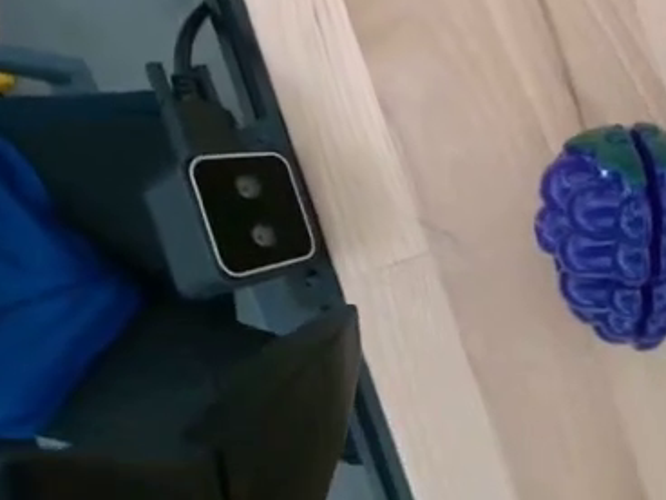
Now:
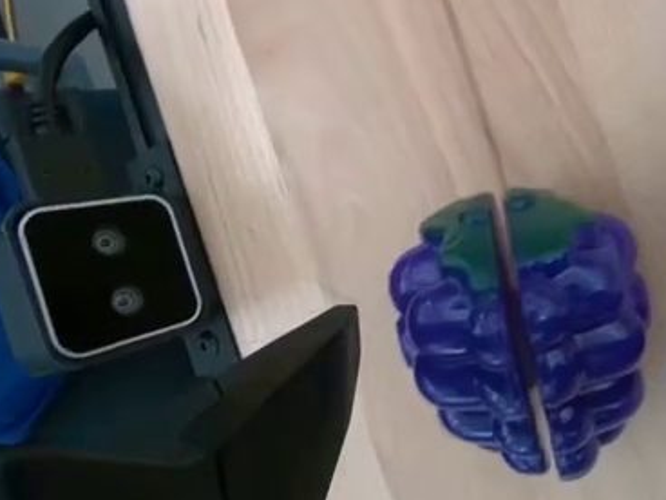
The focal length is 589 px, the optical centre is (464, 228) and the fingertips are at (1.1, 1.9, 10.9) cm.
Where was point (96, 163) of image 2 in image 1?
[227, 126]
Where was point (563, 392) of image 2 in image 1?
out of view
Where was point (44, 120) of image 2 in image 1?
[189, 89]
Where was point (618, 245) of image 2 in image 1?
out of view
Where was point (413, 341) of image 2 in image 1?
[568, 225]
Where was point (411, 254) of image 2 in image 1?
[561, 164]
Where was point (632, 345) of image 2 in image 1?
out of view
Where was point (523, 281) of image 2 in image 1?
[661, 182]
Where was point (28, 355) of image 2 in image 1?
[191, 277]
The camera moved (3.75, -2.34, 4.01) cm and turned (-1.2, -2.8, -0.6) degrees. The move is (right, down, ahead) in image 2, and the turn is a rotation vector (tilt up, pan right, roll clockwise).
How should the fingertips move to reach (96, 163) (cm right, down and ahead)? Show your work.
In image 1: (227, 126)
Lens distortion: small
With the camera's turn undone = (227, 126) rotated by (1.2, 2.8, 0.6) degrees = (260, 113)
Parallax in x = 260 − 96 = 164 px
Pixels from centre = 260 − 464 = -204 px
Depth = (focal length × move right − pixels from centre × move ahead) / parallax = (589 × 3.75 − (-204) × 4.01) / 164 = (2208.75 − (-818.04)) / 164 = 3026.79 / 164 = 18.5 cm
Right of the camera ≈ -11.7 cm
Down from the camera ≈ -2.1 cm
From the fingertips = (right, down, depth) − fingertips = (-11.7, -2.1, 18.5) − (1.1, 1.9, 10.9) = (-12.8, -4.0, 7.6) cm
Would closing now pinch that exact spot? no
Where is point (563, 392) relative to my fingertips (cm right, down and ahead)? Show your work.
In image 1: out of view, so can't triangulate
Depth by eye ≈ 9.7 cm
Right of the camera = (x − centre x) × depth / focal length = (563 − 464) × 9.7 / 589 = 1.6 cm
Down from the camera = (y − centre y) × depth / focal length = (392 − 228) × 9.7 / 589 = 2.7 cm
From the fingertips = (right, down, depth) − fingertips = (1.6, 2.7, 9.7) − (1.1, 1.9, 10.9) = (0.5, 0.8, -1.2) cm
Would closing now pinch that exact spot? yes
